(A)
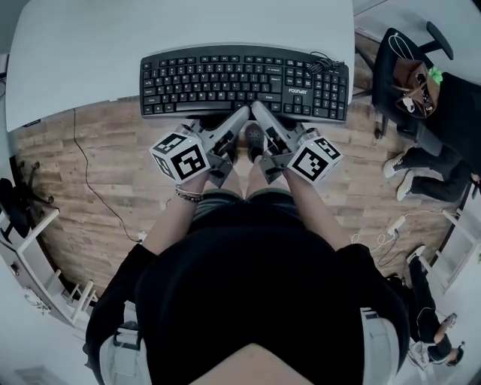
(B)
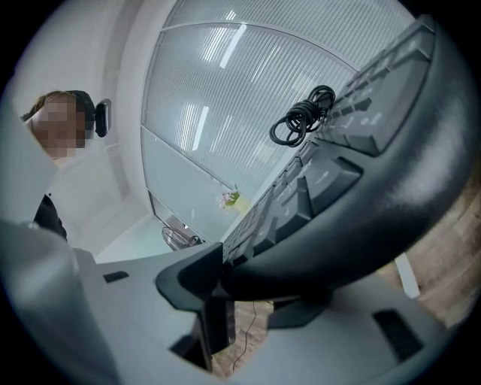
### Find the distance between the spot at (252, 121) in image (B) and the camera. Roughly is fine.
About 61 cm.

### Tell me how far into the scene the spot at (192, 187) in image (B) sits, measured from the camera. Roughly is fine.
I'd estimate 109 cm.

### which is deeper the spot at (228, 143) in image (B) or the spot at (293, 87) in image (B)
The spot at (228, 143) in image (B) is more distant.

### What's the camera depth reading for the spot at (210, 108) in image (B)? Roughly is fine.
It's about 66 cm away.

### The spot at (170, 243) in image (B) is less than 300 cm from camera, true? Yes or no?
yes

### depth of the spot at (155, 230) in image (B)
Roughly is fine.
About 199 cm from the camera.

